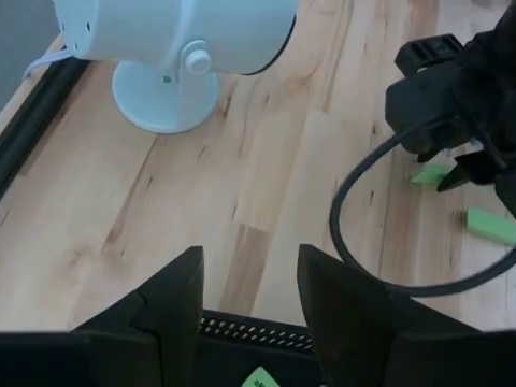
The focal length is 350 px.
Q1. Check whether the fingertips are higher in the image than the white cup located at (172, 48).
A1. no

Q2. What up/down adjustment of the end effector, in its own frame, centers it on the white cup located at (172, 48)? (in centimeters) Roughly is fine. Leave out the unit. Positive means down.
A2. -7

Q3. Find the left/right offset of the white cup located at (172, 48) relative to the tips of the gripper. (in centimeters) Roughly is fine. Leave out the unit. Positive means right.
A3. -4

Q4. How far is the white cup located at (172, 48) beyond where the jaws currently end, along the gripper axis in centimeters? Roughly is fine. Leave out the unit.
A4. 14

